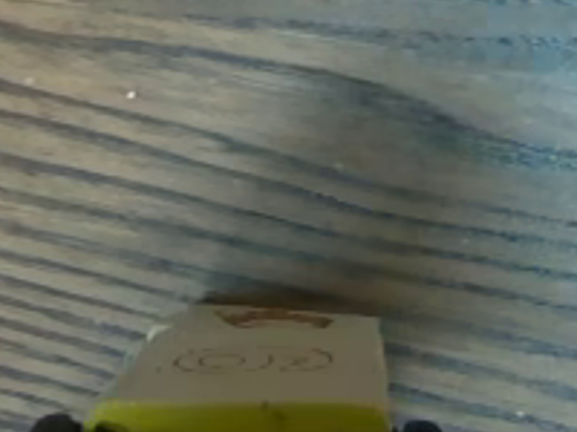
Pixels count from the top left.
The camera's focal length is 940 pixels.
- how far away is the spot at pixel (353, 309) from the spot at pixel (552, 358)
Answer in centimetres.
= 3.2
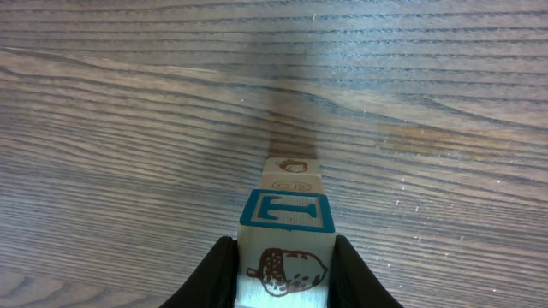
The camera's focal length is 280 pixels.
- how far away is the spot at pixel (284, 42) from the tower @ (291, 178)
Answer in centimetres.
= 7.7
